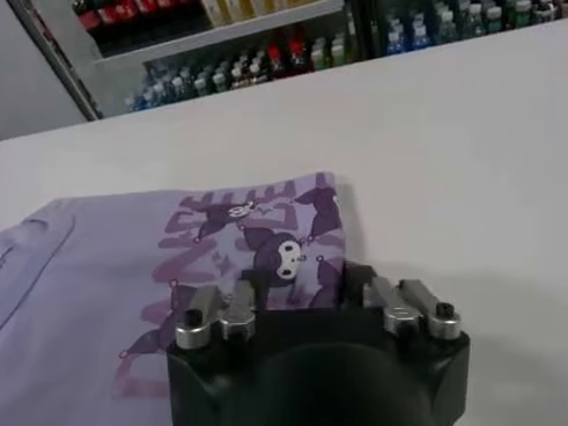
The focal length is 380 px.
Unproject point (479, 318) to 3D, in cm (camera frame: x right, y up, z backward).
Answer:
(10.1, -5.4, -18.7)

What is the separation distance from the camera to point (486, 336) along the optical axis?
0.589ft

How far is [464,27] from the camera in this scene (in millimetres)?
1121

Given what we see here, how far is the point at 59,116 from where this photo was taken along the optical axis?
7.751 feet

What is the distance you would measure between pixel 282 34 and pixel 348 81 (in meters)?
1.069

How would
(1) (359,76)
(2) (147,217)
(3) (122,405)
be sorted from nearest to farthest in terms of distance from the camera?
(3) (122,405)
(2) (147,217)
(1) (359,76)

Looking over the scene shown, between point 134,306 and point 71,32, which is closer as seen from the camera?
point 134,306

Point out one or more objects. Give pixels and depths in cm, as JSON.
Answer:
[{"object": "t-shirt", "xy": [85, 278], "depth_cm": 29.3}]

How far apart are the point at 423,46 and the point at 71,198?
1.136 metres

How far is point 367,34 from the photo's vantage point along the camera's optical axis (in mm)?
1111

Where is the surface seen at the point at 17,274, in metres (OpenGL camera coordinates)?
(-0.209, -0.049, -0.321)

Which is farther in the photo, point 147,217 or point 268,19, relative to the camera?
point 268,19

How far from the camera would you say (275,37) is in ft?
4.714

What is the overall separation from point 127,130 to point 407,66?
0.365m

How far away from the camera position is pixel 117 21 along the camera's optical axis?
1.336 meters

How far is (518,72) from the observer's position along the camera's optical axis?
367mm

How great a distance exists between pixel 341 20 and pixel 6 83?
76.61 inches

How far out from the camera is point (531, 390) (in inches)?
6.12
